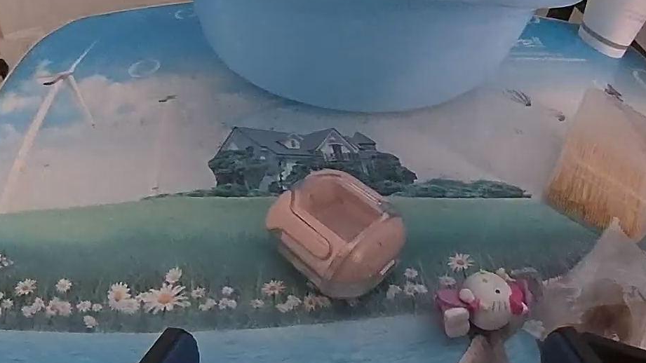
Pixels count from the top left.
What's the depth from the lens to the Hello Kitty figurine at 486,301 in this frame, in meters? roughly 0.143 meters
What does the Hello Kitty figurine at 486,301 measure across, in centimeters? roughly 2.1 centimeters
